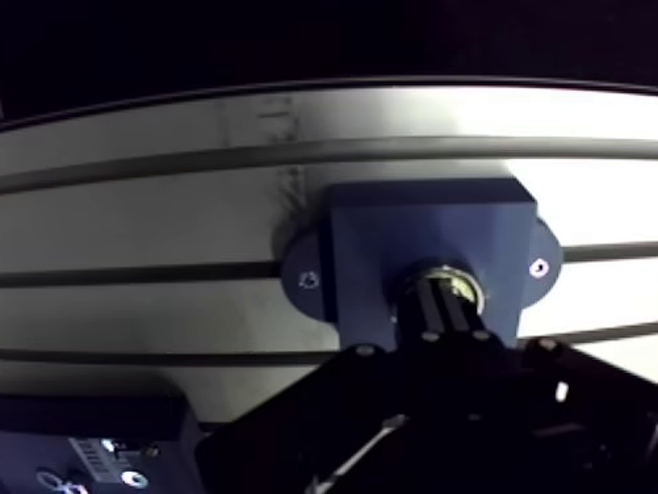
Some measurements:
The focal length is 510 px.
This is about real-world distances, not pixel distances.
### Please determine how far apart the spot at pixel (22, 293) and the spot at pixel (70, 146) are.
8.9 centimetres

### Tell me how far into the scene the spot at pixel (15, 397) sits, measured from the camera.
25.7 centimetres

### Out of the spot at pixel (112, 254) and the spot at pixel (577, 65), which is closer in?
The spot at pixel (577, 65)

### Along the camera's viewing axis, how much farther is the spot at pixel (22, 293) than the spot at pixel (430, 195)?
4.3 centimetres

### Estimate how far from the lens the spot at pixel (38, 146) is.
18.5 centimetres

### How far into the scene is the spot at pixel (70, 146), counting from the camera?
18.5 centimetres

